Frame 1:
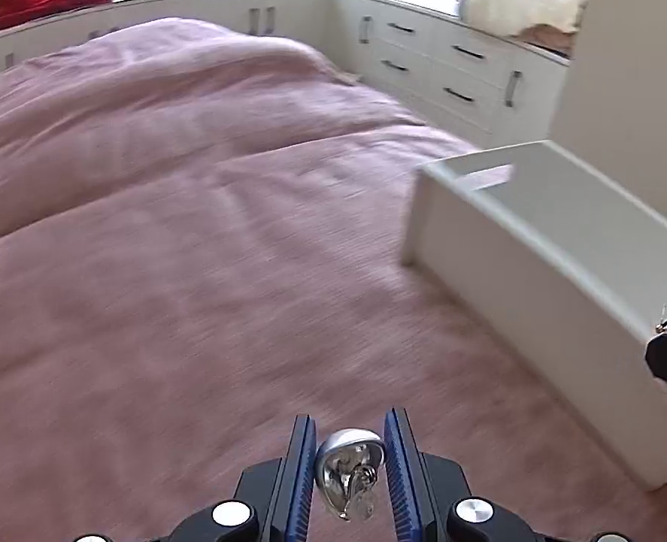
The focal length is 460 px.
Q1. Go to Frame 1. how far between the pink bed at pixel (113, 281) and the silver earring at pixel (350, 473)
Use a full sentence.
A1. distance from the pink bed at pixel (113, 281) to the silver earring at pixel (350, 473) is roughly 12.7 inches

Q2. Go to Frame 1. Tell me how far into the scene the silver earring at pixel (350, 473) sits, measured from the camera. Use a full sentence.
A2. The z-distance from the camera to the silver earring at pixel (350, 473) is 4.3 inches.

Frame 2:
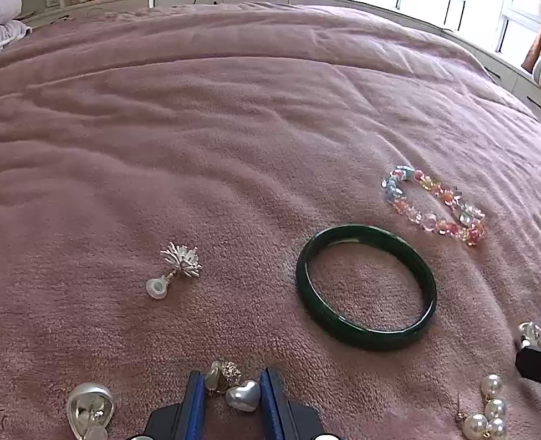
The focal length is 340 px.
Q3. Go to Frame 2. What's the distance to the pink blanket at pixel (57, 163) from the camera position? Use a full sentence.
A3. From the look of it, the pink blanket at pixel (57, 163) is 9.8 inches from the camera.

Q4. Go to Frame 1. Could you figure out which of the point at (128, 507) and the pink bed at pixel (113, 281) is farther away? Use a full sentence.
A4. Of the point at (128, 507) and the pink bed at pixel (113, 281), the camera is farther from the pink bed at pixel (113, 281).

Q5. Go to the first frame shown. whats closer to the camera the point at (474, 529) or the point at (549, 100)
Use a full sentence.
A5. In the comparison between the point at (474, 529) and the point at (549, 100), the closer to the camera is the point at (474, 529).

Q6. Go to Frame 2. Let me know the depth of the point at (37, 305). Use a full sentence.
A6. The range from the camera to the point at (37, 305) is 5.1 inches.

